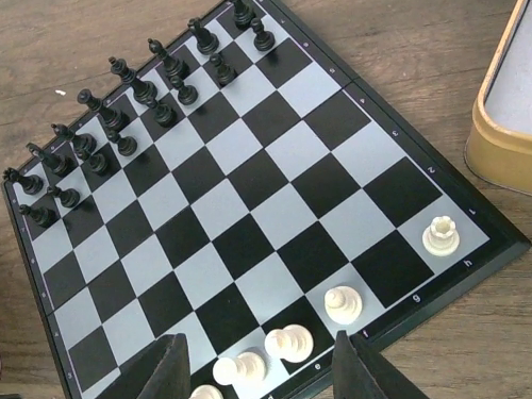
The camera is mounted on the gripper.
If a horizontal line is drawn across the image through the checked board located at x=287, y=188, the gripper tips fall below it.
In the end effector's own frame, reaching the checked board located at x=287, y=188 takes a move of 1.8cm right, 2.7cm down and 17.1cm forward.
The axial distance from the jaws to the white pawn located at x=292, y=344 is 9.3cm.
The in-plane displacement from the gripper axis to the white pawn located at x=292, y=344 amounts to 1.7cm right and 8.1cm down.
